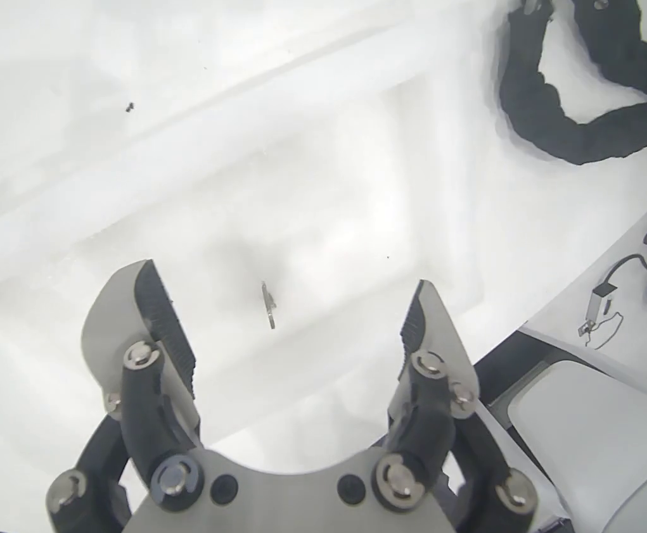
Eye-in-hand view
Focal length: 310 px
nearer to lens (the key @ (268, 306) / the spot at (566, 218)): The key @ (268, 306).
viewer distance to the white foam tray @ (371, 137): 16.7 cm.
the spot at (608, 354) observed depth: 258.2 cm.
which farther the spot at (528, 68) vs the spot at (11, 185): The spot at (528, 68).
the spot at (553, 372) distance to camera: 51.1 cm.
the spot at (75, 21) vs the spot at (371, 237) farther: The spot at (371, 237).
